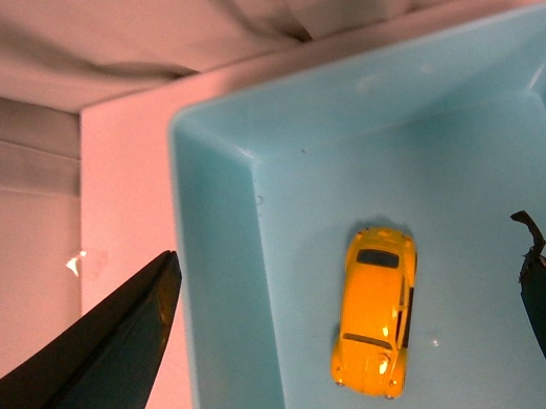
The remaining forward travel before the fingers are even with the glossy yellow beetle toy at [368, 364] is 2.8 in.
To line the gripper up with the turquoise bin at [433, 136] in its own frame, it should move 3.2 in right and 2.3 in down.
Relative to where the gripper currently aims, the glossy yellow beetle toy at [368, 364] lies 1.1 in right and 5.9 in down.
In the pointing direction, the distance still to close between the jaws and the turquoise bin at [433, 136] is 7.3 in.
